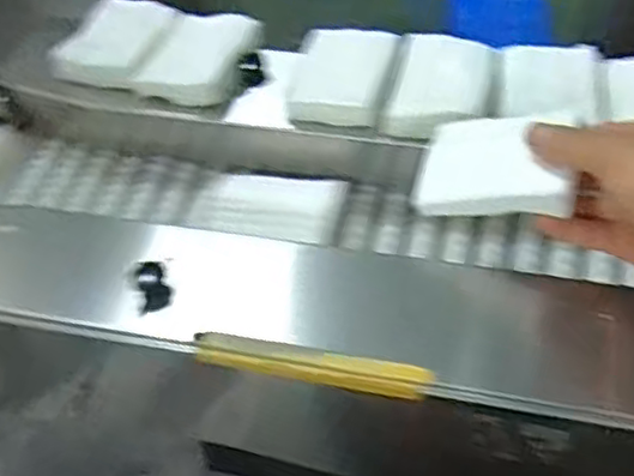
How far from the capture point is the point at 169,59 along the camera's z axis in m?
0.65

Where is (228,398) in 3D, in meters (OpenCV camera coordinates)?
(-0.082, 0.149, 0.713)

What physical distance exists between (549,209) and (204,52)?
1.087ft

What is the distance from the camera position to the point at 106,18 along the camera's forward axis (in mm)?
680

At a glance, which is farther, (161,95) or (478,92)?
(161,95)

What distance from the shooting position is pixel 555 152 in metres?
0.45

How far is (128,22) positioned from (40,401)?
0.44 metres

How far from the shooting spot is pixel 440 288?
1.902 ft

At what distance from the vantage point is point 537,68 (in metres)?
0.59

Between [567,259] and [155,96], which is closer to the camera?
[567,259]

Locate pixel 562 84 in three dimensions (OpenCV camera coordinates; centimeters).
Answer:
(18.8, -11.7, 57.9)

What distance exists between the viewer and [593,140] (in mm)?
431

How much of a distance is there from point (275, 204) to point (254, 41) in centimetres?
14.3

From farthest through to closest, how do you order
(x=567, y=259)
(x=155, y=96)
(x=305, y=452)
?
(x=305, y=452), (x=155, y=96), (x=567, y=259)

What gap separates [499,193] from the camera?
0.47 m

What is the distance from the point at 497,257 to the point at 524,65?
0.499ft

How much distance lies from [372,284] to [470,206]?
15.3 cm

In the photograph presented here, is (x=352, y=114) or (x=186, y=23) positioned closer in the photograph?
(x=352, y=114)

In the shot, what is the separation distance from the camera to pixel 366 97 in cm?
59.0

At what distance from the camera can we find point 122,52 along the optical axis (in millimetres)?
657

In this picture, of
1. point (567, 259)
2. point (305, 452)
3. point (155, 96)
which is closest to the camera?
point (567, 259)

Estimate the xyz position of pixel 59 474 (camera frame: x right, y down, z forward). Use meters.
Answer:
(-0.300, 0.275, 0.899)

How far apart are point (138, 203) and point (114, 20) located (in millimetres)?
164
